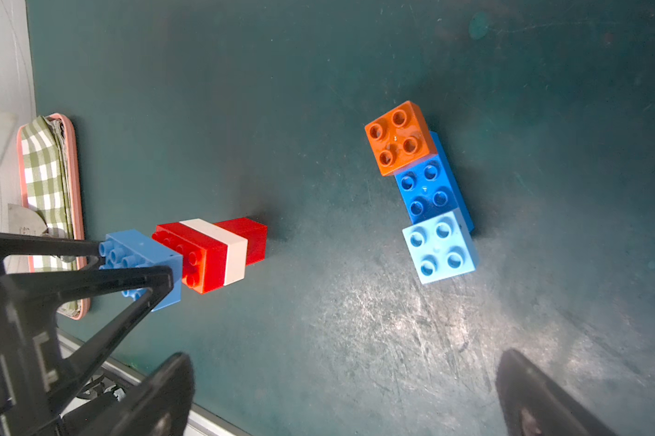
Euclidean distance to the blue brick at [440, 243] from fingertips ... 10 centimeters
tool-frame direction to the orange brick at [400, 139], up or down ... up
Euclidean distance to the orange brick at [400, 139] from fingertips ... 13 centimeters
